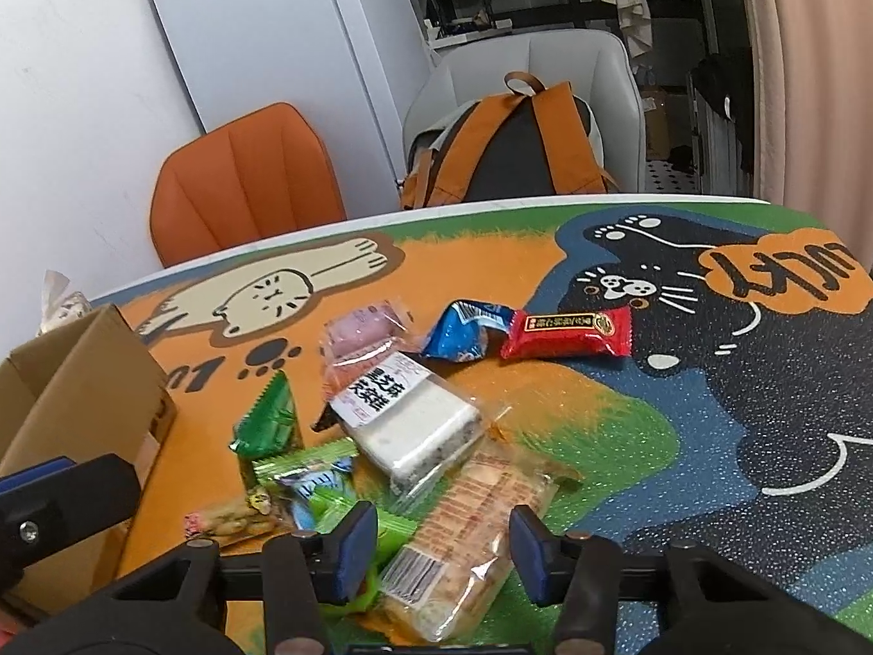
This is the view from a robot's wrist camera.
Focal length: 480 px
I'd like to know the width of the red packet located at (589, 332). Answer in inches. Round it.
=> 1 inch.
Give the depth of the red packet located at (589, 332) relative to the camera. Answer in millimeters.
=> 244 millimeters.
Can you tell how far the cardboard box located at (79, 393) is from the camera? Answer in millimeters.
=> 222 millimeters.
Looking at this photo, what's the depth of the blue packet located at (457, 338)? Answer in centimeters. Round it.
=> 26 centimeters.
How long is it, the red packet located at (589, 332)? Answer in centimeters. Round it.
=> 7 centimeters.
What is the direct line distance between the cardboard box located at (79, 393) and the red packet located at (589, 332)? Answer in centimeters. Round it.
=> 29 centimeters.
